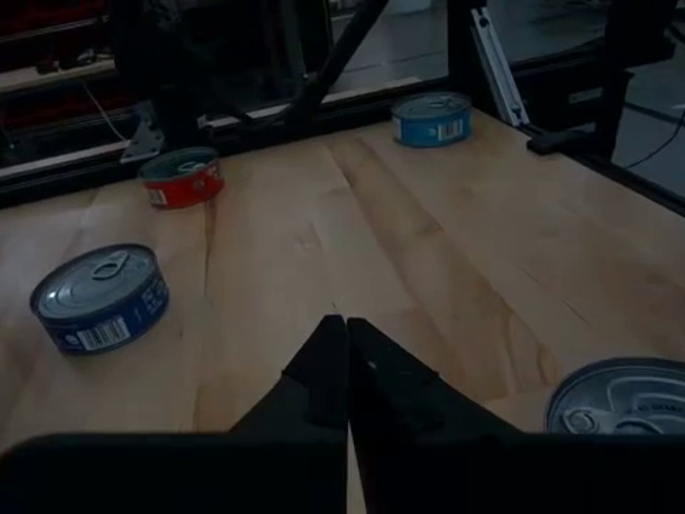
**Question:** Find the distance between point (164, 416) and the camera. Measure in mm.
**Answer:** about 238 millimeters

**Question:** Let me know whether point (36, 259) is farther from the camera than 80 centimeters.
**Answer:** no

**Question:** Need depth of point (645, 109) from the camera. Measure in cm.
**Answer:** about 261.9 centimeters

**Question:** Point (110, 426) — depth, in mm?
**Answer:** about 237 millimeters

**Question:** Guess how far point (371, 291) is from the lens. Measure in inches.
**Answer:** about 12.1 inches

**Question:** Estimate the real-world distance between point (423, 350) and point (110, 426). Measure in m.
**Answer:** about 0.173 meters

